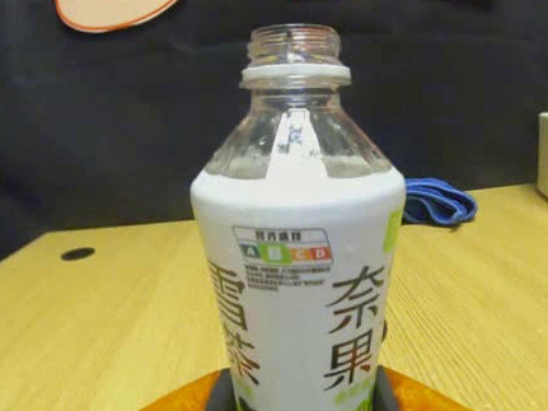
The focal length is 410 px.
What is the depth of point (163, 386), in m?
0.255
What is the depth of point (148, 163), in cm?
60.3
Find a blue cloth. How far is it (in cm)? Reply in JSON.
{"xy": [438, 204], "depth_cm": 56.0}
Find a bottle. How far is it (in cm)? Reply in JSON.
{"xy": [296, 187], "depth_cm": 8.7}
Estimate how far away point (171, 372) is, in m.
0.272
